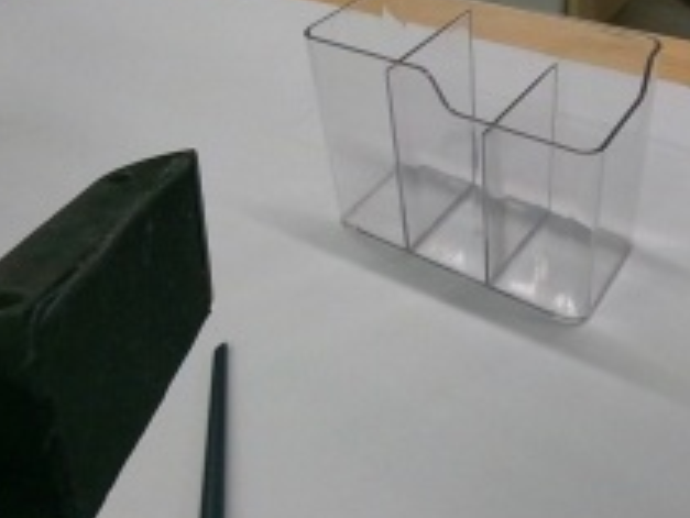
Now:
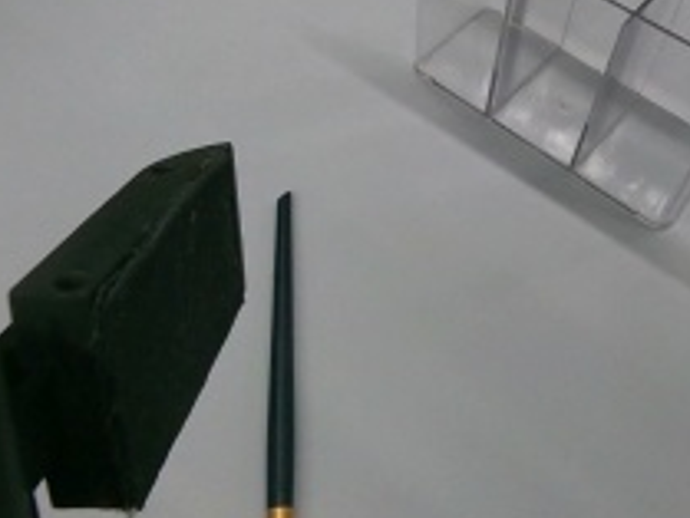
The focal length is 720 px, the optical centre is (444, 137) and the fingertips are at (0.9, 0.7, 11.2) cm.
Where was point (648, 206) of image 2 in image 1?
[559, 304]
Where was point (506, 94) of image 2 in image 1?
[423, 228]
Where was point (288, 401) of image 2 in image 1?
out of view
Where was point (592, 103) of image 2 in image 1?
[483, 218]
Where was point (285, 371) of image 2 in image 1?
[216, 504]
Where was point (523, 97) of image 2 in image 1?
[442, 230]
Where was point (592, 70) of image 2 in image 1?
[476, 186]
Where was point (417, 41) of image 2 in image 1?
[338, 197]
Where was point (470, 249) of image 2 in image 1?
[397, 369]
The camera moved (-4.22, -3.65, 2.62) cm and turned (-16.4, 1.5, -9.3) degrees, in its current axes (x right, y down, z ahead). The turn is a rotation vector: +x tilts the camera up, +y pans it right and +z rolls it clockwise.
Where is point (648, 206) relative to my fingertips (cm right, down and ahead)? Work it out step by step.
Match in image 1: (559, 304)
Lens distortion: small
With the camera's turn undone = (559, 304) rotated by (16.4, -1.5, 9.3) degrees = (526, 110)
Parallax in x = 526 - 648 = -122 px
Pixels from centre = 526 - 444 = 82 px
Depth = (focal length * move right - pixels from centre * move ahead) / parallax = (720 * (-4.22) - 82 * 2.62) / (-122) = (-3038.4 - 214.84) / (-122) = -3253.24 / (-122) = 26.7 cm
Right of the camera = (x - centre x) * depth / focal length = (648 - 444) * 26.7 / 720 = 7.6 cm
Down from the camera = (y - centre y) * depth / focal length = (206 - 137) * 26.7 / 720 = 2.6 cm
From the fingertips = (right, down, depth) - fingertips = (7.6, 2.6, 26.7) - (0.9, 0.7, 11.2) = (6.7, 1.9, 15.5) cm
Between the fingers? no
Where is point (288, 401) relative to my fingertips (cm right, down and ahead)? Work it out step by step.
Match in image 1: out of view, so can't triangulate
Depth by eye ~ 21.8 cm
Right of the camera = (x - centre x) * depth / focal length = (288 - 444) * 21.8 / 720 = -4.7 cm
Down from the camera = (y - centre y) * depth / focal length = (401 - 137) * 21.8 / 720 = 8.0 cm
From the fingertips = (right, down, depth) - fingertips = (-4.7, 8.0, 21.8) - (0.9, 0.7, 11.2) = (-5.6, 7.3, 10.6) cm
Between the fingers? no
